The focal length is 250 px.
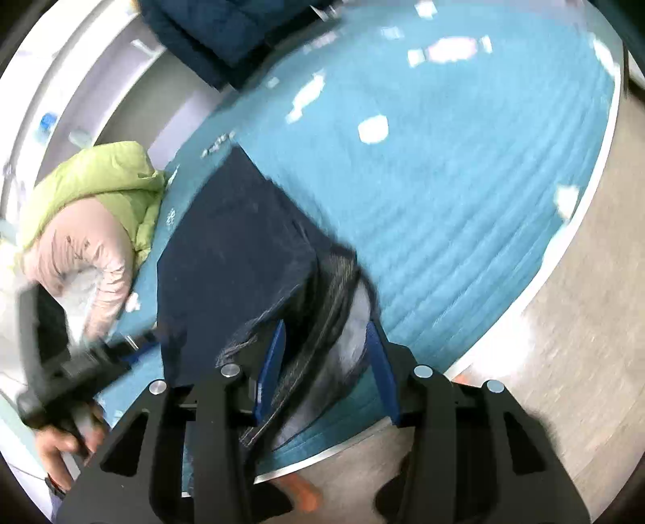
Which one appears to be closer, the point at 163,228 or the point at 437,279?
the point at 437,279

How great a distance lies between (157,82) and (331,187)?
3.449ft

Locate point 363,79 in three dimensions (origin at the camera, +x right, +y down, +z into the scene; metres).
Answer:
(0.079, -0.351, 0.373)

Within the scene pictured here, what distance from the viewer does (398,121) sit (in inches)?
11.03

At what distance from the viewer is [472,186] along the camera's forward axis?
0.198 m

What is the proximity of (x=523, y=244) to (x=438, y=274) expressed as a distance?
0.270 feet

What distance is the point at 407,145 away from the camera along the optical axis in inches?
10.11

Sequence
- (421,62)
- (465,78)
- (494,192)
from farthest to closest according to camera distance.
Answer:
(421,62), (465,78), (494,192)

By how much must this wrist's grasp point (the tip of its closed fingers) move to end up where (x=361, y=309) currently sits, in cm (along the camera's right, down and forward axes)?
(3.3, 0.3, 7.9)

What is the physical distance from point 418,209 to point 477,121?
14.7 cm

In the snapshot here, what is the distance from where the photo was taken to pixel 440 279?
0.190m

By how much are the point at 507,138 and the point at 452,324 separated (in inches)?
8.27

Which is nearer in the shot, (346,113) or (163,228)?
(346,113)

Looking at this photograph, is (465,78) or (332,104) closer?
(465,78)

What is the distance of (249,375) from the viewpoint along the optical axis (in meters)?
0.075

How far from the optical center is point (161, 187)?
0.743 metres

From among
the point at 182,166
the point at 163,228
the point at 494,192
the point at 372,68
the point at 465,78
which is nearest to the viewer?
the point at 494,192

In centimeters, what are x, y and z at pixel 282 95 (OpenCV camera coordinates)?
(-10.3, -43.7, 53.2)

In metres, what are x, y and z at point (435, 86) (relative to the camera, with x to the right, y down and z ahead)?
(0.168, -0.264, 0.270)

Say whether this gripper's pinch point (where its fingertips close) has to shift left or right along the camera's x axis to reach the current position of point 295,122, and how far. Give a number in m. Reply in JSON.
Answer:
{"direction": "left", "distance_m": 0.052}

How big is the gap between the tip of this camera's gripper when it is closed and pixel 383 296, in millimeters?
98

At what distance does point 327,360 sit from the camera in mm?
207

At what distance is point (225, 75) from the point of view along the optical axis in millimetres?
597

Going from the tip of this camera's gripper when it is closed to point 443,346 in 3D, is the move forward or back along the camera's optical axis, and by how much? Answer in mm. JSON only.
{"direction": "forward", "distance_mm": 40}

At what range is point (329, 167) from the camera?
0.314 metres

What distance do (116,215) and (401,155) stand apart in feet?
2.438

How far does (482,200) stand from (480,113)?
5.38 inches
